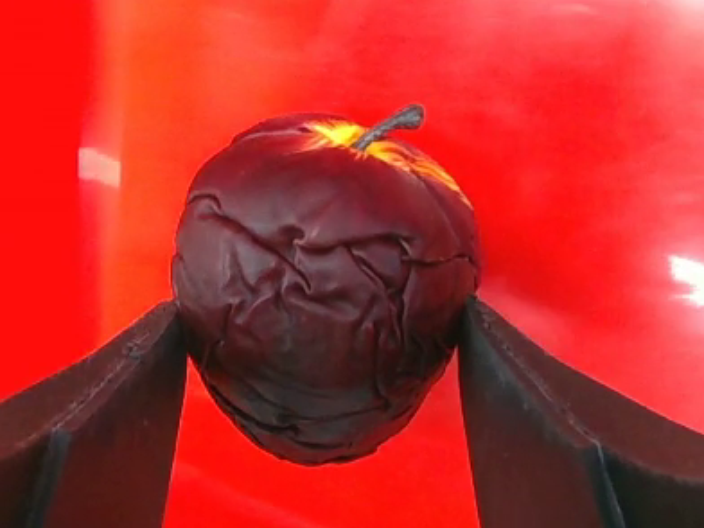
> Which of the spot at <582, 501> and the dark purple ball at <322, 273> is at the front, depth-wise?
the spot at <582, 501>
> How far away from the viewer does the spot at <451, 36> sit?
around 19 centimetres
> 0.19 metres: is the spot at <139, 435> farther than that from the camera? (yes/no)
no
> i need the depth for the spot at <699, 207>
around 18 centimetres
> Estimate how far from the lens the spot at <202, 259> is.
around 13 centimetres
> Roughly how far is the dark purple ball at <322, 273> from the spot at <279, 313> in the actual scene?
around 1 centimetre
